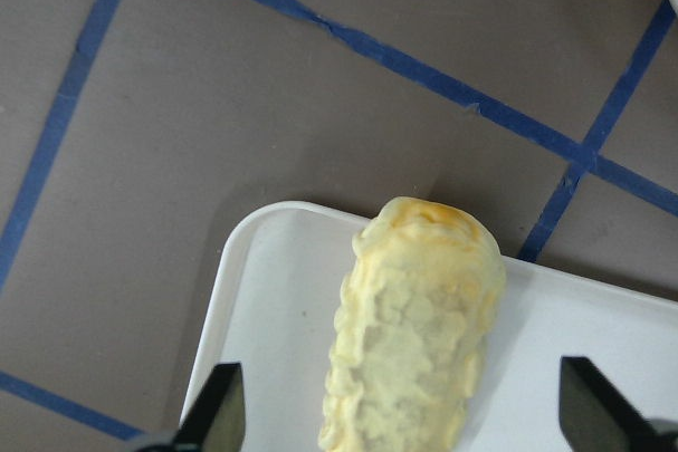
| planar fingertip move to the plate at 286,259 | left: 4.8 cm, then up: 1.0 cm |
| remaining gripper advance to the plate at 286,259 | 9.8 cm |
